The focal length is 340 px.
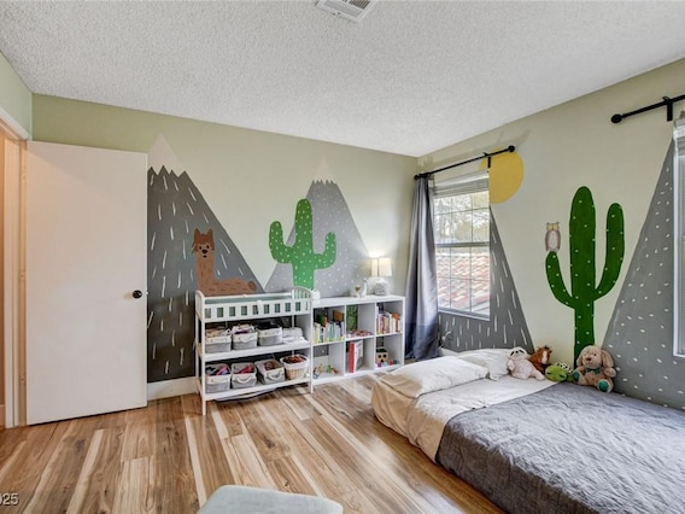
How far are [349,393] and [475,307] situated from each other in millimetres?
1603

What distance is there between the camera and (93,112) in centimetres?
269

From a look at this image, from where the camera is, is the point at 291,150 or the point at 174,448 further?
the point at 291,150

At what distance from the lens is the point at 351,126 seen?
3.20 metres

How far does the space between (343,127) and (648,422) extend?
3075 millimetres

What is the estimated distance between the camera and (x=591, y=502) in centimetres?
144

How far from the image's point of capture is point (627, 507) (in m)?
1.41

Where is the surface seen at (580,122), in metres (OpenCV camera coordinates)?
(1.86, -1.05, 2.71)

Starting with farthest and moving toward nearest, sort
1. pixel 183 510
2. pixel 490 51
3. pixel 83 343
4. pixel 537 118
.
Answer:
pixel 537 118, pixel 83 343, pixel 490 51, pixel 183 510

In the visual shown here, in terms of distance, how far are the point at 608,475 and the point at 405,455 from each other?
3.35 feet

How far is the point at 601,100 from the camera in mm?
2585

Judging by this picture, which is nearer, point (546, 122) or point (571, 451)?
point (571, 451)

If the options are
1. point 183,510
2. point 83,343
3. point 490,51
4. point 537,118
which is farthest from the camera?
point 537,118

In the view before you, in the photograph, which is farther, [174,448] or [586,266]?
[586,266]

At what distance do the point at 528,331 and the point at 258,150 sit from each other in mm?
3005

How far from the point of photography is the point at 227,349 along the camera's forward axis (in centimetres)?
275

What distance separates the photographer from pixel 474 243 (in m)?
3.63

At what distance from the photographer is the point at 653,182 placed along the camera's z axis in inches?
92.1

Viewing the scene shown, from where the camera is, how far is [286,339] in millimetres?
3091

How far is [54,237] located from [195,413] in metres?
1.66

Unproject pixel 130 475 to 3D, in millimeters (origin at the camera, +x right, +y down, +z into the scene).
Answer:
(-1177, 1215, 1881)

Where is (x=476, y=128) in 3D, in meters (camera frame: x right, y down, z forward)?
(1.29, -1.24, 3.33)

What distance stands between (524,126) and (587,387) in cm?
221
